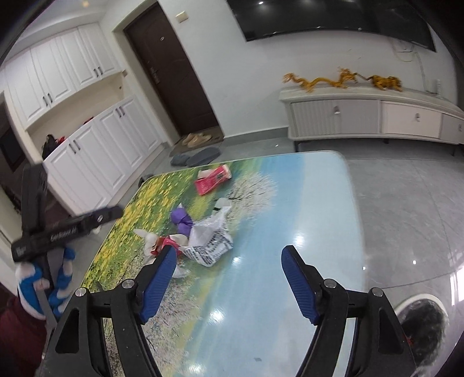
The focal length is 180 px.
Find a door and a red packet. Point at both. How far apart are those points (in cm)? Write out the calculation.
Door: at (171, 78), depth ≈ 178.2 cm
Red packet: at (213, 178), depth ≈ 37.7 cm
Gap in the image plane ≈ 166.5 cm
Depth gap = 178.2 − 37.7 = 140.5 cm
Distance = √(gap in the image plane² + depth gap²) = √(166.5² + 140.5²) = 217.9 cm
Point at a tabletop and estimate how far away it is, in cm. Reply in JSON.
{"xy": [304, 203], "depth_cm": 26.3}
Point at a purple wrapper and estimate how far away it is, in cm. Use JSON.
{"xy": [183, 219], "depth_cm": 30.2}
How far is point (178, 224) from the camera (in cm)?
30.2
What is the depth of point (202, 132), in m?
2.143
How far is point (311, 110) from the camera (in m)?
0.859
